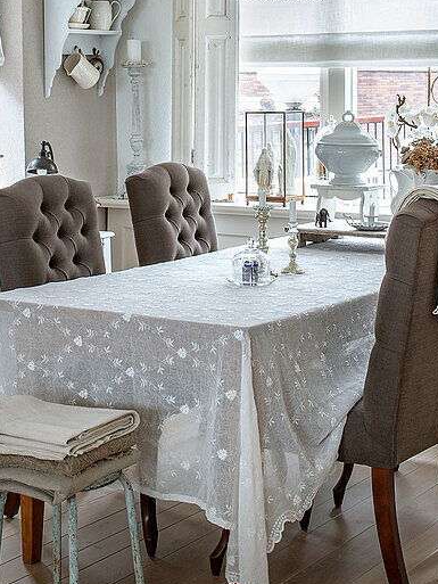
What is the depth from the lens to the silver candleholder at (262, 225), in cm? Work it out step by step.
Edges: (262, 202), (262, 251)
Real span parallel to the image plane ~ 16.6 cm
Span in the image = 251 - 202 = 49 px
Focal length ~ 1170 px
Depth = focal length * real span / span in the image = 1170 * 16.6 / 49 = 396.4 cm
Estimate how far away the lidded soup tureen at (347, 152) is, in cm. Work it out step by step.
Edges: (320, 138), (362, 184)
Real span parallel to the image plane ~ 24.8 cm
Span in the image = sqrt((362 - 320)**2 + (184 - 138)**2) = 62 px
Depth = focal length * real span / span in the image = 1170 * 24.8 / 62 = 468.0 cm
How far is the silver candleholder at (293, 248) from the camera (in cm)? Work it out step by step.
Edges: (289, 226), (297, 275)
Real span parallel to the image plane ~ 15.9 cm
Span in the image = sqrt((297 - 289)**2 + (275 - 226)**2) = 50 px
Depth = focal length * real span / span in the image = 1170 * 15.9 / 50 = 372.1 cm
